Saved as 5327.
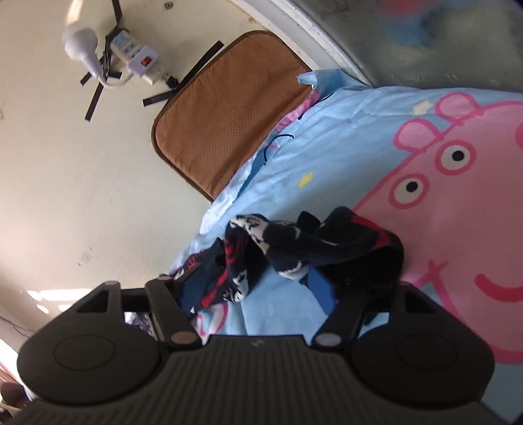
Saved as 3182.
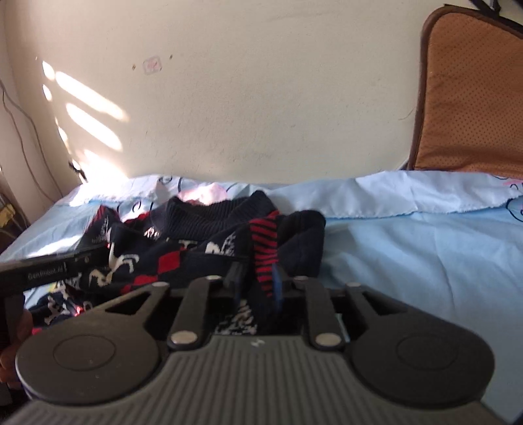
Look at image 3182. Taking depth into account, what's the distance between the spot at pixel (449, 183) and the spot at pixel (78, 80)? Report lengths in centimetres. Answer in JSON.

{"result_cm": 67.0}

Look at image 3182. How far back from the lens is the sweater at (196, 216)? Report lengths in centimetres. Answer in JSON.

{"result_cm": 29.3}

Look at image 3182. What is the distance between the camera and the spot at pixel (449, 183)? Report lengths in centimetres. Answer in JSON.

{"result_cm": 23.0}

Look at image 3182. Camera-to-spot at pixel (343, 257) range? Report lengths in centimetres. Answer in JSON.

{"result_cm": 20.2}

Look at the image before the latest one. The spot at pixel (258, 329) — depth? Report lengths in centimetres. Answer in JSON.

{"result_cm": 18.6}

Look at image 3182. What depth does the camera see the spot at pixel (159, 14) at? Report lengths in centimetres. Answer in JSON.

{"result_cm": 25.4}

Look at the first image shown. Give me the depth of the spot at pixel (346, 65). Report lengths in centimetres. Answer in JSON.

{"result_cm": 42.4}

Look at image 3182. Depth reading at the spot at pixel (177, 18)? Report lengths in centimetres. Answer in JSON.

{"result_cm": 25.5}

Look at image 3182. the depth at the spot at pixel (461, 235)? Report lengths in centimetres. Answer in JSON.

{"result_cm": 18.4}

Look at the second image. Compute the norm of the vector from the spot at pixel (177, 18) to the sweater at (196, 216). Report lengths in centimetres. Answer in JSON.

{"result_cm": 28.7}

